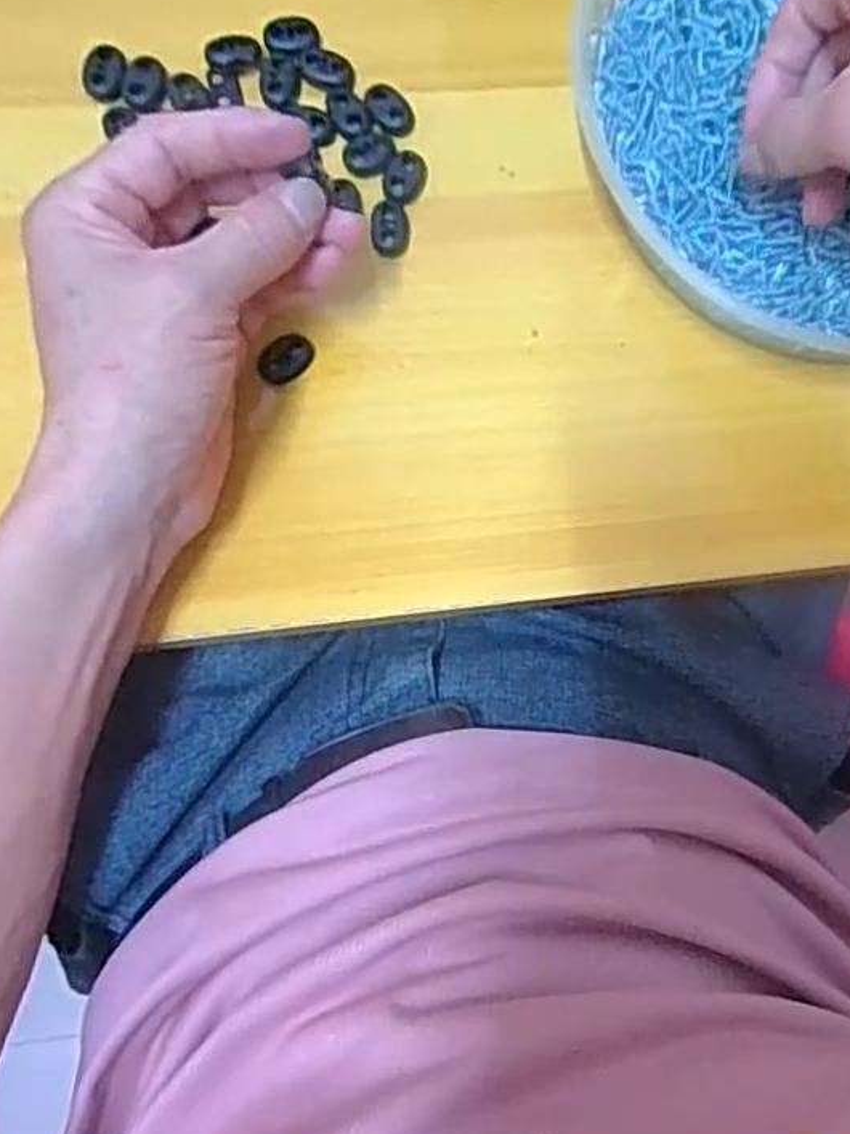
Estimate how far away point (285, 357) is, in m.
0.346
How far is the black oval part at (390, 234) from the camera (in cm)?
36.5
